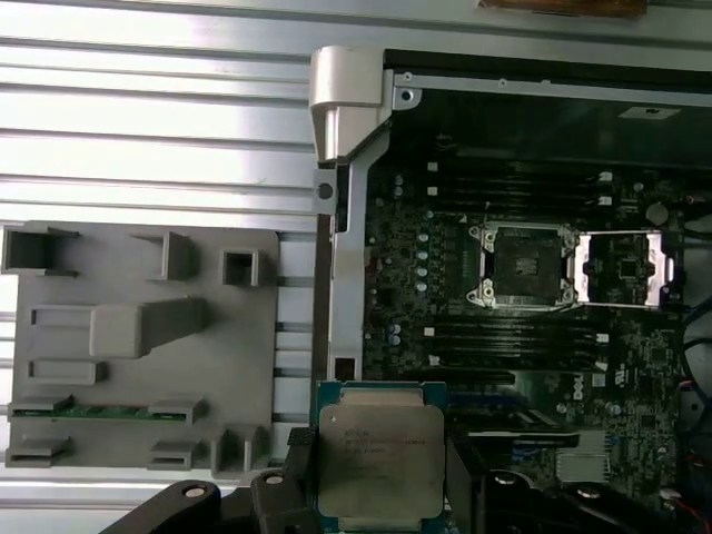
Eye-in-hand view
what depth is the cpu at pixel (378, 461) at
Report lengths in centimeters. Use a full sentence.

The camera is separated from the cpu at pixel (378, 461) by 14.9 centimeters.

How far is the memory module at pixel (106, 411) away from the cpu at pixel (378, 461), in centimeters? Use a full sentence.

The segment joining the memory module at pixel (106, 411) and the cpu at pixel (378, 461) has a length of 30.3 centimeters.

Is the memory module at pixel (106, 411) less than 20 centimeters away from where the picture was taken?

No

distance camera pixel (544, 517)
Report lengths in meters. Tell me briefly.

Looking through the camera, pixel (544, 517) is about 0.102 meters away.

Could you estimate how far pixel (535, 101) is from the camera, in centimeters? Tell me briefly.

Along the camera's viewing axis, pixel (535, 101) is 23.9 centimeters out.

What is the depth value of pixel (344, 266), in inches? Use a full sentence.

From the viewpoint of this photo, pixel (344, 266) is 8.9 inches away.

